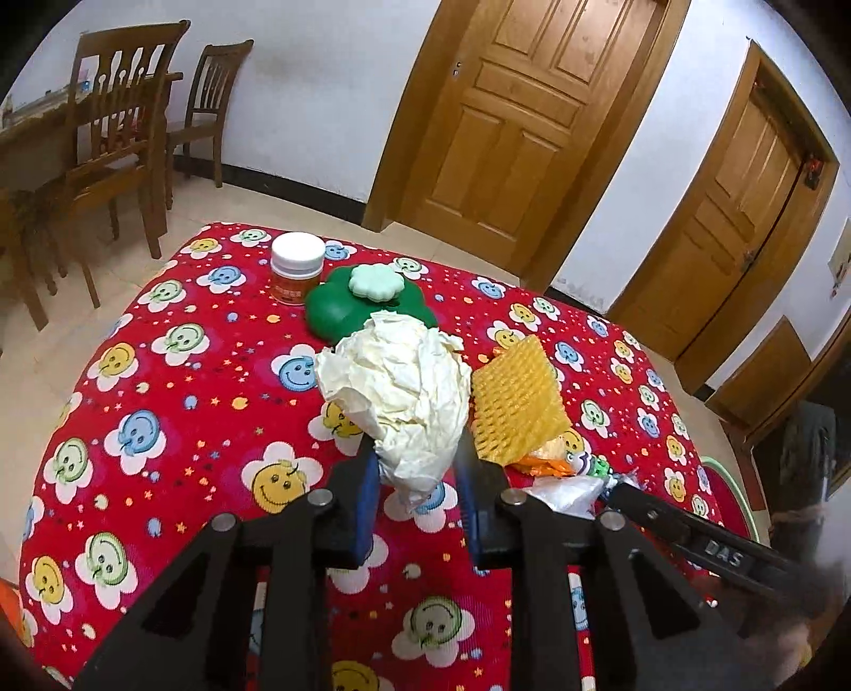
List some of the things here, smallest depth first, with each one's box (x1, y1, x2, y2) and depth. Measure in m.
1. orange plastic wrapper: [512, 435, 576, 477]; 0.179 m
2. green flower-shaped container: [305, 266, 438, 346]; 0.208 m

